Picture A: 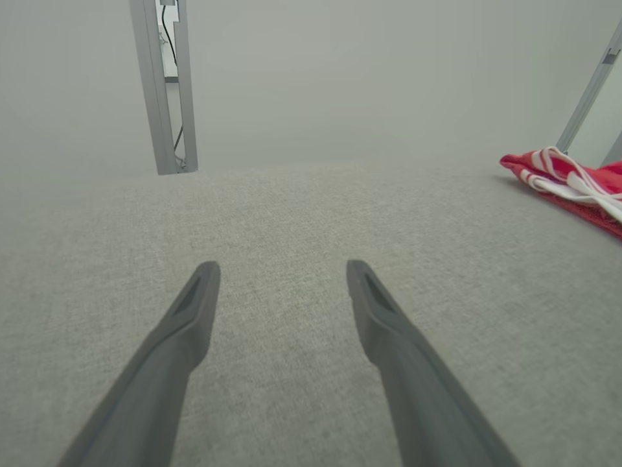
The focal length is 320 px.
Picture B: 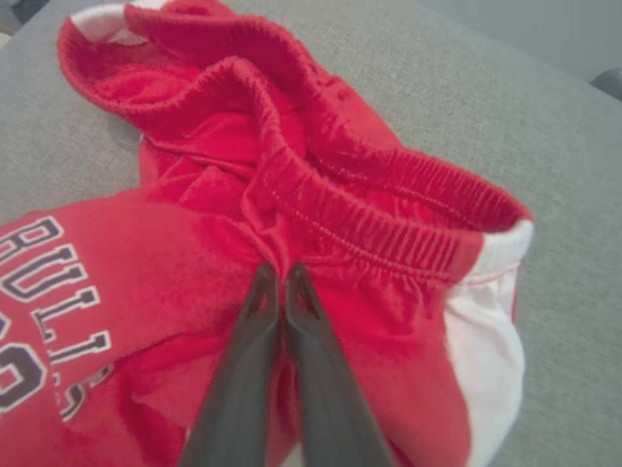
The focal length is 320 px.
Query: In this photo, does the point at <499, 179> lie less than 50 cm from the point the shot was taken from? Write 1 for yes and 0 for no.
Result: 1
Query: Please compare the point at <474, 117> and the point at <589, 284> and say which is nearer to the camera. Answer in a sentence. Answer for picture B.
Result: Between the point at <589, 284> and the point at <474, 117>, the nearer to the camera turns out to be the point at <589, 284>.
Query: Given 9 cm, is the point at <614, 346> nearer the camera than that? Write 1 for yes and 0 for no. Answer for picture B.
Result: 0
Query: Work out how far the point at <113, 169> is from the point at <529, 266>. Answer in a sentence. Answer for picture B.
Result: The actual distance between the point at <113, 169> and the point at <529, 266> is close to 21.2 cm.
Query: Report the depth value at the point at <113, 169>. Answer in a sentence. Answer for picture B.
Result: From where the picture was taken, the point at <113, 169> is about 14.9 cm away.
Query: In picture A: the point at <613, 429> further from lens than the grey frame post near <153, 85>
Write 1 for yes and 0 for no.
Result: 0
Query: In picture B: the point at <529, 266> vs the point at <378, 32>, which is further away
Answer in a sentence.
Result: Of the two, the point at <529, 266> and the point at <378, 32>, the farther is the point at <378, 32>.
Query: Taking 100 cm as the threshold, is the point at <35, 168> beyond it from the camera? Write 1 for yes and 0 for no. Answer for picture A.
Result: 0
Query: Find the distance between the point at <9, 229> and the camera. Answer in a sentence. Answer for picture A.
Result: Looking through the camera, the point at <9, 229> is about 17.1 cm away.
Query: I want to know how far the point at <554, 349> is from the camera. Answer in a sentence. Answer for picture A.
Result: In camera coordinates, the point at <554, 349> has a depth of 13.8 cm.
